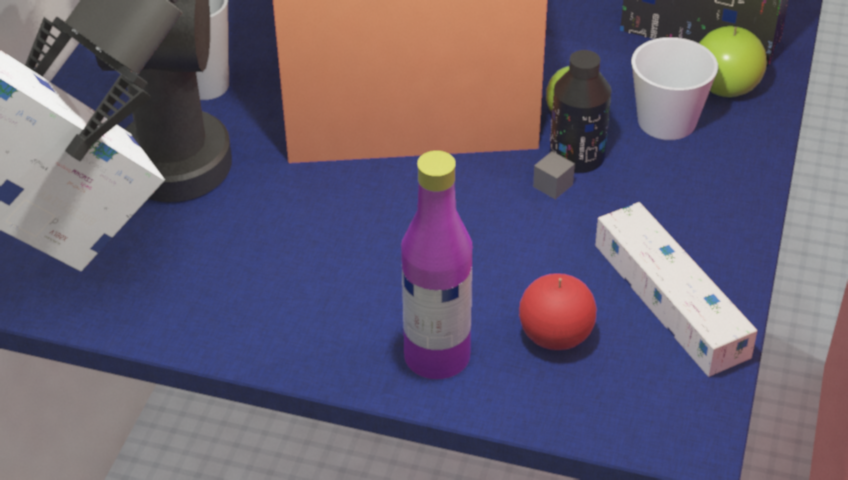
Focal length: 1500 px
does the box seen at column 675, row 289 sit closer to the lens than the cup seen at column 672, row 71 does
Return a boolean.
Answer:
true
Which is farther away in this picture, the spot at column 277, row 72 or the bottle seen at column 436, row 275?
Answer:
spot at column 277, row 72
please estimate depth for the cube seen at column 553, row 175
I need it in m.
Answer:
1.50
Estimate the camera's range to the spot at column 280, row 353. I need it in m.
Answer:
1.37
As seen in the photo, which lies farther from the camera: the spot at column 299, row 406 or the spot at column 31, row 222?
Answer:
spot at column 299, row 406
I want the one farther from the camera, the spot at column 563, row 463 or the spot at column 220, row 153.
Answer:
spot at column 220, row 153
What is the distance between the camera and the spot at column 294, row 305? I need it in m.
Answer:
1.41
